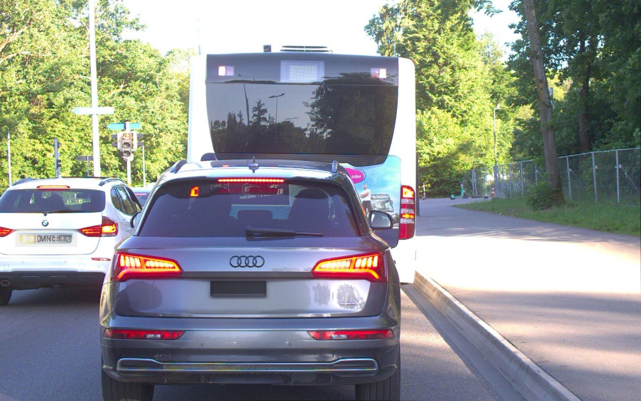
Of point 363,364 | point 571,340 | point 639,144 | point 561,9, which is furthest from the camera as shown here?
point 561,9

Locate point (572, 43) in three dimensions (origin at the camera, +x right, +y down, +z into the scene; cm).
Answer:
(1070, -641, 4819)

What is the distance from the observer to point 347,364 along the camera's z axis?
655cm

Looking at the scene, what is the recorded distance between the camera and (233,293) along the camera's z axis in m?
6.63

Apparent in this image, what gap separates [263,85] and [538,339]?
4367mm

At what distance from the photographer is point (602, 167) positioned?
44.9 m

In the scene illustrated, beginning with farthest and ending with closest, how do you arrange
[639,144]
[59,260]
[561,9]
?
[561,9] → [639,144] → [59,260]

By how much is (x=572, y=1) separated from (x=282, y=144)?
33935 millimetres

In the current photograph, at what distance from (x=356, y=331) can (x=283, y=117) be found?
6012 millimetres

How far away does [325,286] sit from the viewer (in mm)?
6593

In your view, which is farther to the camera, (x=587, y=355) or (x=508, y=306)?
(x=508, y=306)

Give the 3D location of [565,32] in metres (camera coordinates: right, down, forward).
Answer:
(10.52, -6.94, 48.71)

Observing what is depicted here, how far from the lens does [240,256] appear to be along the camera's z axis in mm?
6532

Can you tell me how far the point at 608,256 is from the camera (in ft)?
60.8

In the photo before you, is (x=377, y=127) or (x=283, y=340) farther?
(x=377, y=127)

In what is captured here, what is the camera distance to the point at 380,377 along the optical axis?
6602 mm

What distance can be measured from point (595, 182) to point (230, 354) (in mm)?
45184

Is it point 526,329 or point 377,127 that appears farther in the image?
point 377,127

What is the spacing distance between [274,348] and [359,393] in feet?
2.45

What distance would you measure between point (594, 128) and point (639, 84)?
14765mm

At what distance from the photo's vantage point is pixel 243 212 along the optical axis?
6.69 metres

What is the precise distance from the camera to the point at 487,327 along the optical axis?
35.0ft

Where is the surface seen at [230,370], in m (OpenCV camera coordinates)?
(-0.50, 0.97, 6.44)
